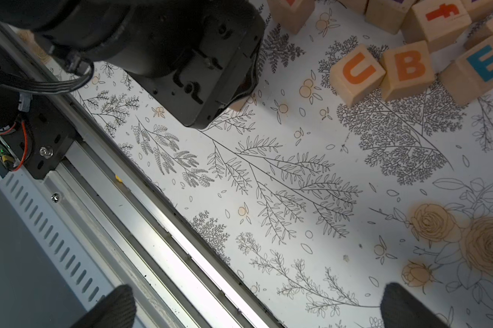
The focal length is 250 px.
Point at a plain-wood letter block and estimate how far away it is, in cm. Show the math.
Position in the image: (355, 73)
Opposite edges: (342, 58), (369, 92)
Size in the image = sqrt((369 - 342)^2 + (92 - 58)^2) = 43 px
Physical size: about 3.2 cm
Distance = focal length * physical size / size in the image = 250 * 3.2 / 43 = 18.6 cm
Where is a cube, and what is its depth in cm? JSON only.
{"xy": [406, 61], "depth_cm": 18.5}
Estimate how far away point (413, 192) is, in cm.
20.2
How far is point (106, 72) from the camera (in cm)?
29.2
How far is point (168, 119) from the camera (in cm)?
26.5
